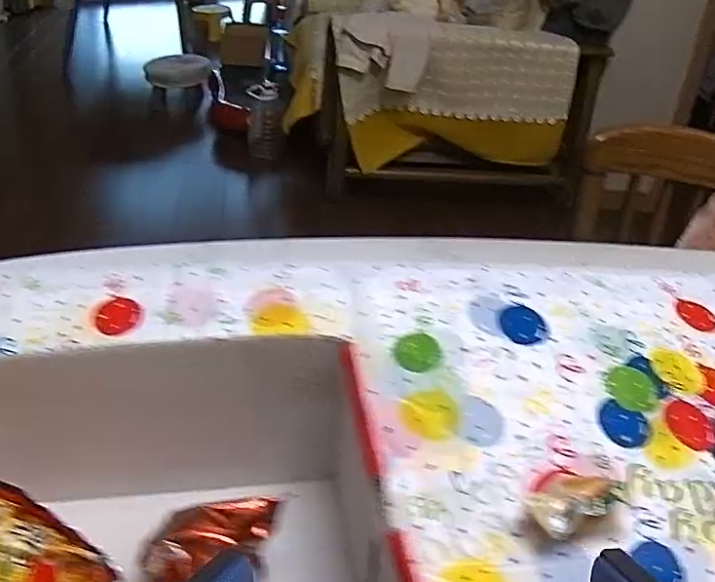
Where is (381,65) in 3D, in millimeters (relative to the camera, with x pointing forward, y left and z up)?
(1904, -56, 607)

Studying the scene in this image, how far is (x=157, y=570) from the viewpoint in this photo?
12.34 inches

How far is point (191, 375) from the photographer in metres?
0.37

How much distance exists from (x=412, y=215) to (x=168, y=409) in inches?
72.53

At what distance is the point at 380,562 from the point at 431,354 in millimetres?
248

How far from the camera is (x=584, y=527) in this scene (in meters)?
0.39

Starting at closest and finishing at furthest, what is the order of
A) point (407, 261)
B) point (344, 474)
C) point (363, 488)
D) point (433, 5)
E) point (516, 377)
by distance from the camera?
point (363, 488)
point (344, 474)
point (516, 377)
point (407, 261)
point (433, 5)

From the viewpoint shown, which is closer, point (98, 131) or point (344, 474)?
point (344, 474)

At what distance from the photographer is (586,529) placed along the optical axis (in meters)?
0.40

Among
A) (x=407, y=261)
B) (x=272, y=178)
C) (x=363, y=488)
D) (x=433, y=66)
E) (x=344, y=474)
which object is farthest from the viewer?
(x=272, y=178)

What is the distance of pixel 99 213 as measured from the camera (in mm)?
2133

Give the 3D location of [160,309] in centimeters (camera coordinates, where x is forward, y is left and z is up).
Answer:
(55.4, 15.3, -1.2)

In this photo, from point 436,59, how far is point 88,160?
49.92 inches

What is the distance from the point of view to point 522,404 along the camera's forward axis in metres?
0.50

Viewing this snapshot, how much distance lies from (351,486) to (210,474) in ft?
0.29

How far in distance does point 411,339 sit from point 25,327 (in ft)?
0.98

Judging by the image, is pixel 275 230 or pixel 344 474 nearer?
pixel 344 474

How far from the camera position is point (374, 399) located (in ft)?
1.61

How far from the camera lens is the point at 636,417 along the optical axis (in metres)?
0.49

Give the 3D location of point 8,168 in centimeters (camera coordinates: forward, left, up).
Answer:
(236.5, 123.8, 46.3)

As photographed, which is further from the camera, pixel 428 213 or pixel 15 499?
pixel 428 213

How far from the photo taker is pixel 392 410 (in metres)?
0.48

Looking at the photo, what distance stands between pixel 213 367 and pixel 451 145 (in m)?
1.88
